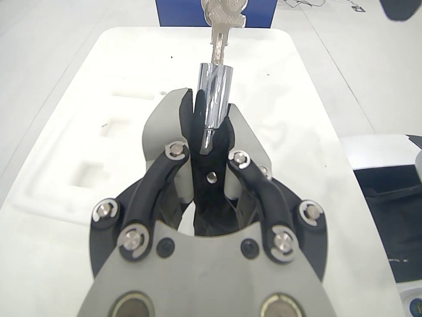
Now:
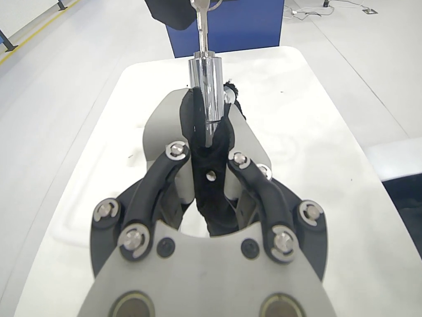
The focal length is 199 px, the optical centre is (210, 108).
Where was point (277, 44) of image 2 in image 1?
[269, 26]
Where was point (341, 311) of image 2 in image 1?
hidden
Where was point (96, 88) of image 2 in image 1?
[70, 52]
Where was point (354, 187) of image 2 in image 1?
[329, 173]
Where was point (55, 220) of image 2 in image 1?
[16, 188]
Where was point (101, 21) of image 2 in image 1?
out of view
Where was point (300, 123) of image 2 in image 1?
[284, 108]
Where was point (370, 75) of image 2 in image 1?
[350, 71]
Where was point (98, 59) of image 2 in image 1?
[74, 20]
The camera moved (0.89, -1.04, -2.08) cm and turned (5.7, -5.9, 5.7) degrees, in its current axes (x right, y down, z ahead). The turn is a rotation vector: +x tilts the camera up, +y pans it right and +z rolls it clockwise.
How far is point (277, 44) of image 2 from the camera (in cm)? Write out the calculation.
Match in image 1: (269, 26)
Lens distortion: small
With the camera's turn undone = (269, 26) rotated by (-5.7, 5.9, -5.7) degrees = (282, 40)
Parallax in x = 282 - 277 = 5 px, too small to triangulate
Depth ≈ 71.2 cm
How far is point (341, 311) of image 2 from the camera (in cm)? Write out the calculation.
Match in image 1: hidden, so can't triangulate
Depth ≈ 21.9 cm
